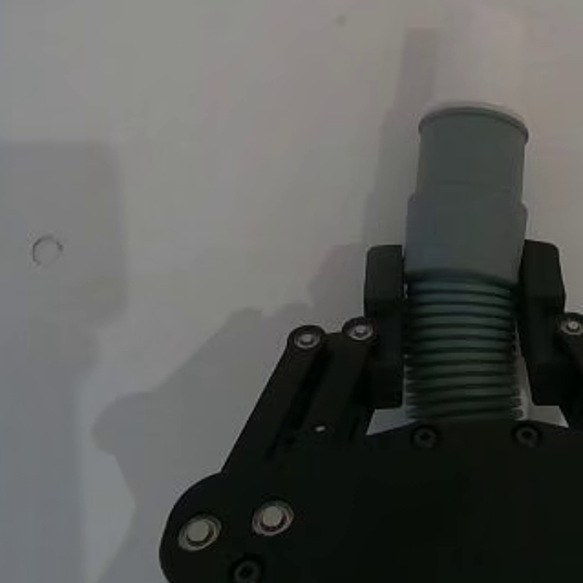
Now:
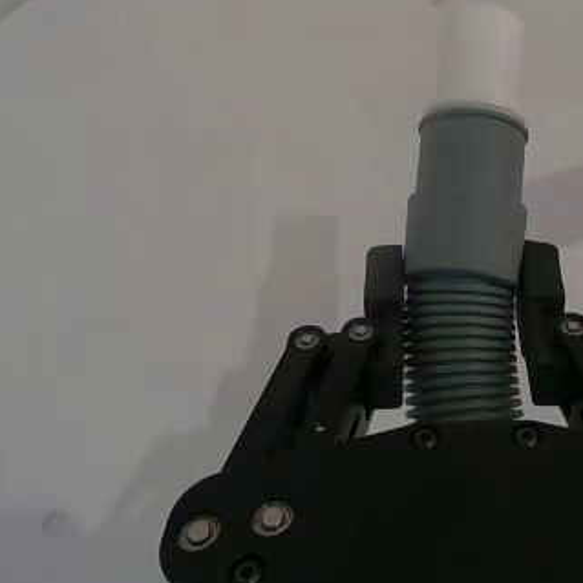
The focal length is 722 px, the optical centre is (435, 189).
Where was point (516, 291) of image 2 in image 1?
moved
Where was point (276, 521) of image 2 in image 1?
on the gripper
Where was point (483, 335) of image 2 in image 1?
moved
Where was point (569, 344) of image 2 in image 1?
on the gripper
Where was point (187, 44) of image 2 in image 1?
out of view
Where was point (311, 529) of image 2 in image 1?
on the gripper
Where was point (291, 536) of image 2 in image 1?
on the gripper
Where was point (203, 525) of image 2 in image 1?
on the gripper
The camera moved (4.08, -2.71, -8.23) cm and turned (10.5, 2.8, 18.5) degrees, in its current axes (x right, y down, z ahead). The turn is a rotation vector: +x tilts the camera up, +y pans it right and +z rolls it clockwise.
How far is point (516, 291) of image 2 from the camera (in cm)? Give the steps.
Match in image 1: it moved, so can't triangulate
Depth ≈ 15.8 cm
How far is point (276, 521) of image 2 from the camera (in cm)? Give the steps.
Match in image 1: it moves with the camera, so can't triangulate
Depth ≈ 10.2 cm
